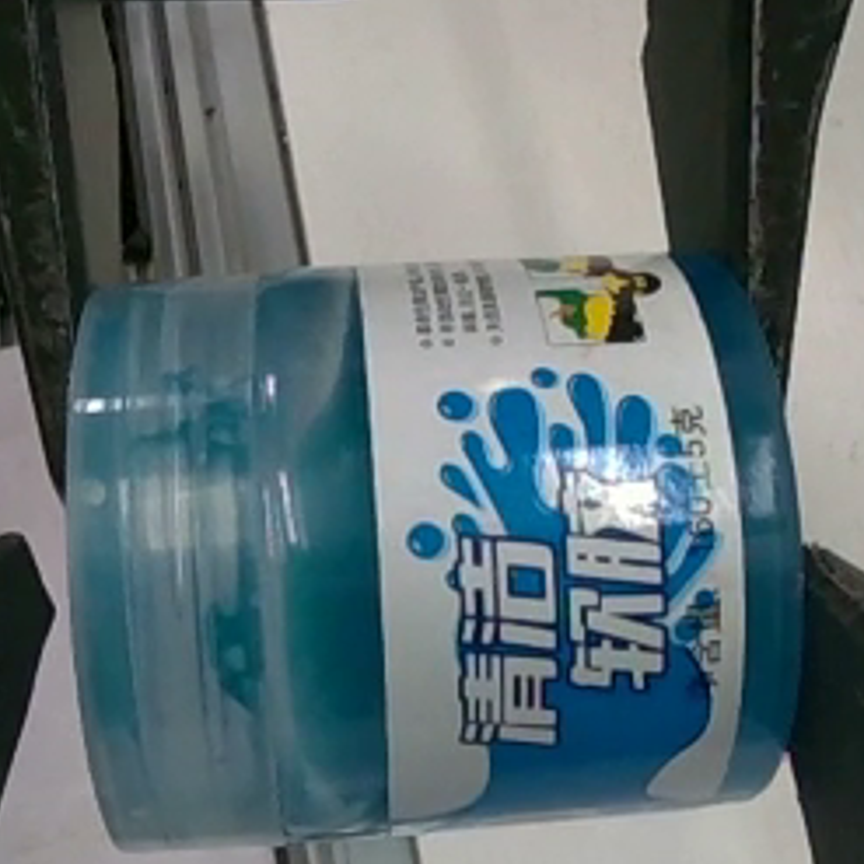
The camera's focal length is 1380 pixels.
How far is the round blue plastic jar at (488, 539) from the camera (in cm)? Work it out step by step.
Physical span ≈ 6.7 cm
Edges: (72, 574), (794, 514)
Span in pixels = sqrt((794 - 72)^2 + (574 - 514)^2) = 724 px
Distance = focal length * physical span / span in pixels = 1380 * 6.7 / 724 = 12.8 cm
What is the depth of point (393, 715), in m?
0.127
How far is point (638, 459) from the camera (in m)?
0.127
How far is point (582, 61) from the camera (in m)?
0.505
